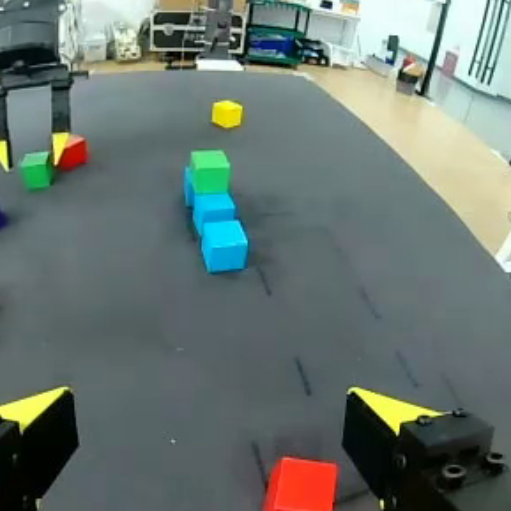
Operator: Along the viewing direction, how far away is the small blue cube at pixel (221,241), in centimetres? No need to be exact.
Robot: Looks like 29 centimetres.
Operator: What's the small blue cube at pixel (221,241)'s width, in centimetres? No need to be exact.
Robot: I'd say 3 centimetres.
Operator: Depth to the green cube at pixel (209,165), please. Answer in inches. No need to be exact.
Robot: It's 12 inches away.
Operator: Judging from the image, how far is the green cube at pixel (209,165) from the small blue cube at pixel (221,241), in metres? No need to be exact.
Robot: Estimated: 0.07 metres.
